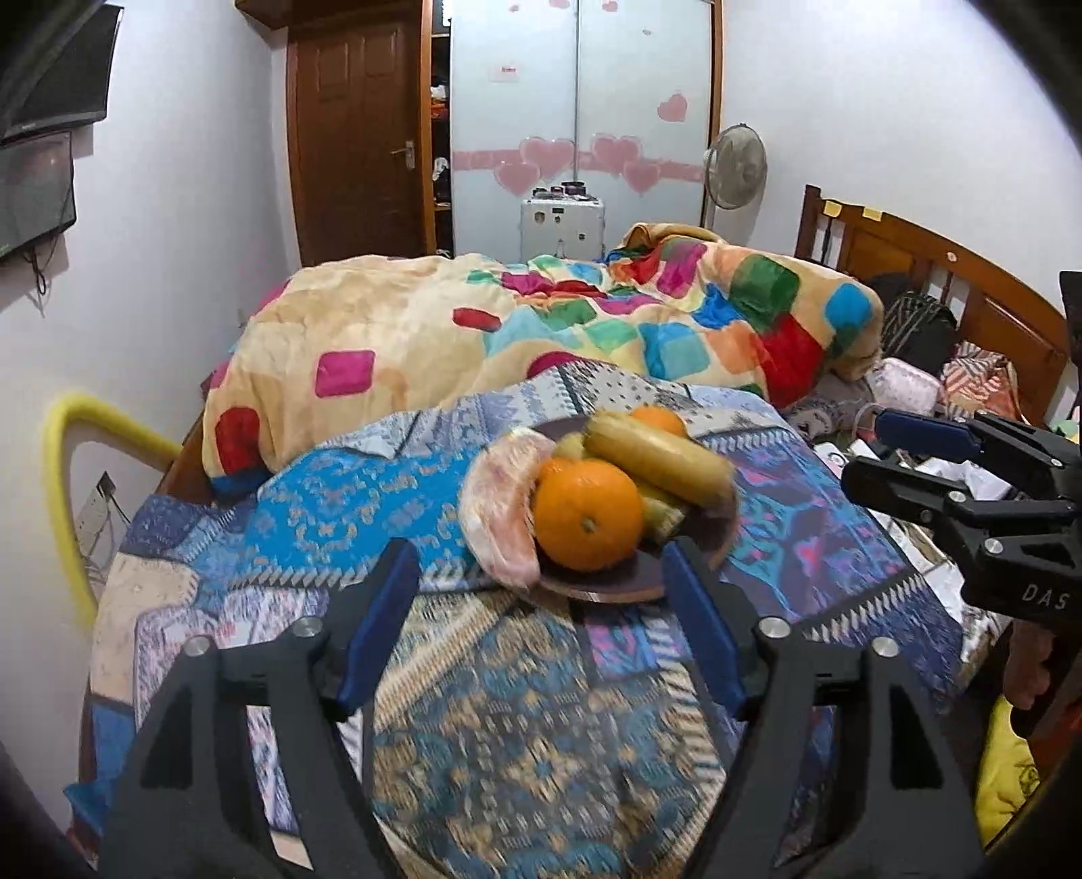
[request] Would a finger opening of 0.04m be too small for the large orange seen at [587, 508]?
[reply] Yes
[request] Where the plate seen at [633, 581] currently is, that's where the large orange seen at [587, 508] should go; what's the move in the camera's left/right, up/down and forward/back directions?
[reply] Right: 0.031m, then down: 0.049m, then forward: 0.014m
